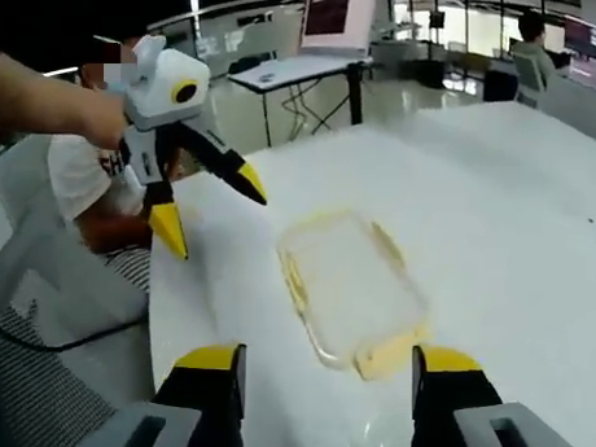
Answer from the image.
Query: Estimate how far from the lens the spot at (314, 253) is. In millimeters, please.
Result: 298 millimeters
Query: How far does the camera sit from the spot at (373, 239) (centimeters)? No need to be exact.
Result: 30 centimeters
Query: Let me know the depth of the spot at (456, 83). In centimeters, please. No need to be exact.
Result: 368 centimeters
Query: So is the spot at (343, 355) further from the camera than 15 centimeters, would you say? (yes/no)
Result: yes
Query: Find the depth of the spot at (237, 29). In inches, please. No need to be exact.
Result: 161 inches
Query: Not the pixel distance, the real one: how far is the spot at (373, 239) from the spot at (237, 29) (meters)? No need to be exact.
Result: 5.39 meters
